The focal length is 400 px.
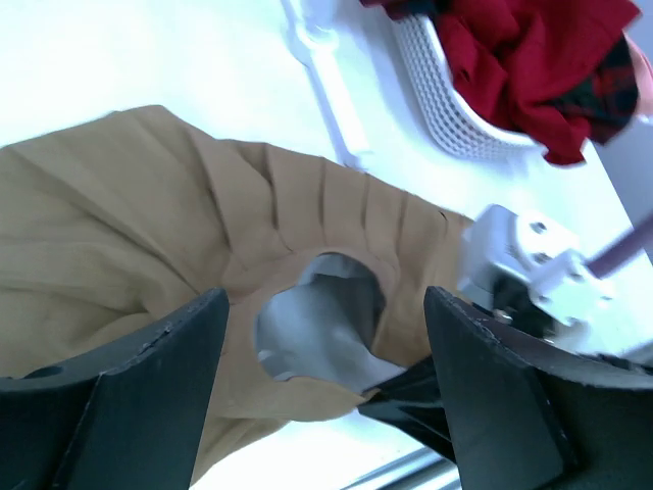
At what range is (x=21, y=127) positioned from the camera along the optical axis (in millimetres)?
342

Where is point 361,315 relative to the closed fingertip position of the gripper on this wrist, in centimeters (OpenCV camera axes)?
(3.3, 5.2, 23.3)

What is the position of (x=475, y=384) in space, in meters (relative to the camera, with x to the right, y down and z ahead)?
(0.037, 0.036, 0.099)

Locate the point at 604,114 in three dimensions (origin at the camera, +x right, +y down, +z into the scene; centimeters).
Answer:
(33.5, -15.5, 47.8)

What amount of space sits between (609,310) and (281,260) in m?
0.486

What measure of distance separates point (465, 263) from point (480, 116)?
34.9 cm

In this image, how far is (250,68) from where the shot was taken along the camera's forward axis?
1.512 ft

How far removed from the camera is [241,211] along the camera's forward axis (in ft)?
1.249

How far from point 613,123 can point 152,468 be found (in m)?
0.583

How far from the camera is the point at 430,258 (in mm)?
439

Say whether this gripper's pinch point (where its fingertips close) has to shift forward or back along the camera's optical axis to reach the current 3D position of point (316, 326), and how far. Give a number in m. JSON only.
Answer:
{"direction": "forward", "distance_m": 0.223}

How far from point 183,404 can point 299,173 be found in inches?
12.43

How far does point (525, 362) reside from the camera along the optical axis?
0.254 ft

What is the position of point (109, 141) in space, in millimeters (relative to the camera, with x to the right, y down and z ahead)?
(-190, -87, 340)

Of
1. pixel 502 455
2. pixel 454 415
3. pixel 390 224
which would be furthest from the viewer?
pixel 390 224

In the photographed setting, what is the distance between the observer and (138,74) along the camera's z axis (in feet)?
1.323

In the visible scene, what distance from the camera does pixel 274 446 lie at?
1.093ft

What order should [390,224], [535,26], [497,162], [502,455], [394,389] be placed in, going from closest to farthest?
[502,455], [394,389], [390,224], [535,26], [497,162]

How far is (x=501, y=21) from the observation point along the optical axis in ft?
1.657

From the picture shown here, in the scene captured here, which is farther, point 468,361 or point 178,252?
point 178,252

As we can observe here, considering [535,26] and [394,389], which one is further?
[535,26]

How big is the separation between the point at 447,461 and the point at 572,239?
0.313 meters

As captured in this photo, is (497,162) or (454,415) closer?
(454,415)

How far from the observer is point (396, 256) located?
432mm

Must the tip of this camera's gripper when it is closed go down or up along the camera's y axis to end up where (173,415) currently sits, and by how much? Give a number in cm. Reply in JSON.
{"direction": "down", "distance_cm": 2.5}

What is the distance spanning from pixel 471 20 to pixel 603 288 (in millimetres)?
485

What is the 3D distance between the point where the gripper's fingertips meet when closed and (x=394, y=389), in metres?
0.130
